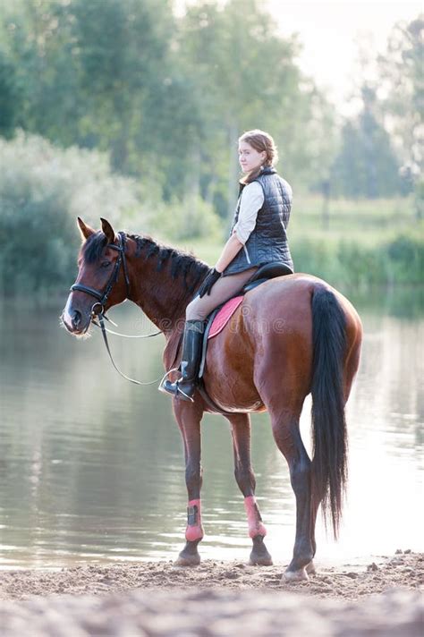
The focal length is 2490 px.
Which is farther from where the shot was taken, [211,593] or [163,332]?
[163,332]

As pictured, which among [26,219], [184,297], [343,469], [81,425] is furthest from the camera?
[26,219]

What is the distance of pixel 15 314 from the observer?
6469cm

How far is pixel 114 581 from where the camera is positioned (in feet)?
45.9

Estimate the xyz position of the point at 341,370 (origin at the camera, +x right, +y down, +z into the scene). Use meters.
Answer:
(0.72, 0.29, 13.88)

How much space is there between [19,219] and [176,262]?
2342 inches

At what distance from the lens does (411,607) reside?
7.38 meters

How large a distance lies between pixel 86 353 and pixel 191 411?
3322cm

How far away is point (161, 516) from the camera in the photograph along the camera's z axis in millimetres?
19750

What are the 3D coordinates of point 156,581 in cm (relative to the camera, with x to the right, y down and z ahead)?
(-31, 148, 1402)

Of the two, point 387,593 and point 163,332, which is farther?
point 163,332

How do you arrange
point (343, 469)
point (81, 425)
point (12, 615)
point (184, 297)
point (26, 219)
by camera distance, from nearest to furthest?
point (12, 615)
point (343, 469)
point (184, 297)
point (81, 425)
point (26, 219)

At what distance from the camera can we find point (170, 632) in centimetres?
712

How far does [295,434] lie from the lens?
14.1 metres

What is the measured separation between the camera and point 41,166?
7844 cm

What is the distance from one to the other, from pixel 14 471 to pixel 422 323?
42.1 meters

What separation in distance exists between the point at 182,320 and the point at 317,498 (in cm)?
304

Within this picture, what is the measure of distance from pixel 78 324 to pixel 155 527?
331cm

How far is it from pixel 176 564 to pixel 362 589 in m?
2.39

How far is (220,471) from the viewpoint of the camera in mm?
24594

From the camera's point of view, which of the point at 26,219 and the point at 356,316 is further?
the point at 26,219

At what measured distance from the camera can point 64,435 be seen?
28.4m

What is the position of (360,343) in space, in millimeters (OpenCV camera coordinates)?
(861, 143, 14508)
